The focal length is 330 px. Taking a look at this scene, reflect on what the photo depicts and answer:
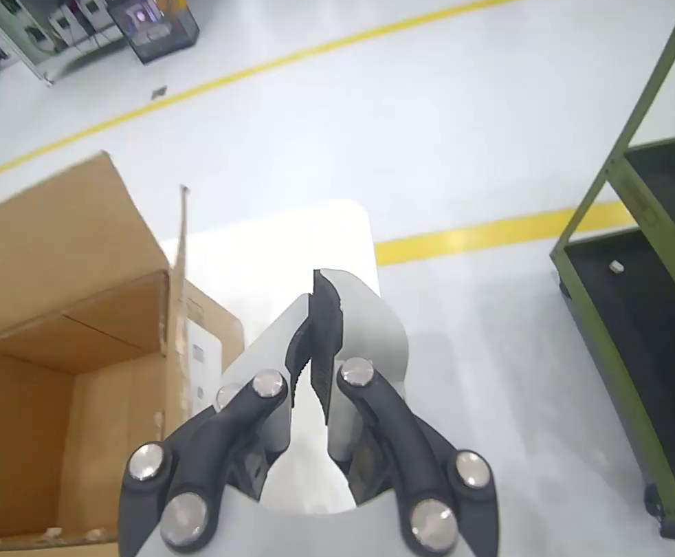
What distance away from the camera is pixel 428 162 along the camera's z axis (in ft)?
4.41

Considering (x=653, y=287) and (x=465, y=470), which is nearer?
(x=465, y=470)

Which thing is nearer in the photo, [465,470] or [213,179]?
[465,470]

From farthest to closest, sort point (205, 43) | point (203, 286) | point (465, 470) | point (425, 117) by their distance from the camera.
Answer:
1. point (205, 43)
2. point (425, 117)
3. point (203, 286)
4. point (465, 470)

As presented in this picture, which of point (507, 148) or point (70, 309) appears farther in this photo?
point (507, 148)

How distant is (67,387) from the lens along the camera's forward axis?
1.525ft

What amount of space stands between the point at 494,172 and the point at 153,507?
1.40 m

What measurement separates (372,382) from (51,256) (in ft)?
1.27

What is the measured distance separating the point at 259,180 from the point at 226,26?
5.892ft

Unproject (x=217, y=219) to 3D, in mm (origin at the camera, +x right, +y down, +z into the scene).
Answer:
(-559, -264, 1479)

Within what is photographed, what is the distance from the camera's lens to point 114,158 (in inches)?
77.13

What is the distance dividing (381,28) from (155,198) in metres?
1.61

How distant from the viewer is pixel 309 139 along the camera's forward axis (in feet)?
5.23

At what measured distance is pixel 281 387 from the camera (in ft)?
0.28

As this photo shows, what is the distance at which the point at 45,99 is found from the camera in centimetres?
274.5

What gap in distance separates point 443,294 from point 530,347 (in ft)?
0.93

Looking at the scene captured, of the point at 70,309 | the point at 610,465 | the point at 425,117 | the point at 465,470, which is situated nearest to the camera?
the point at 465,470

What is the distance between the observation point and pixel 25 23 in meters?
2.42

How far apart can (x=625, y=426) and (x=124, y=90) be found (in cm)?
333.1

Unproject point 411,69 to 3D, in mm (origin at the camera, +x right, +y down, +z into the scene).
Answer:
(358, -1035, 1679)

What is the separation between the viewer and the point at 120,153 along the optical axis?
196.8cm

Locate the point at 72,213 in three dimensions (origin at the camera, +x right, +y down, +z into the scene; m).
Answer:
(-0.259, -0.064, 0.301)

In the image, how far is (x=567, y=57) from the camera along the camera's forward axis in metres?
1.47
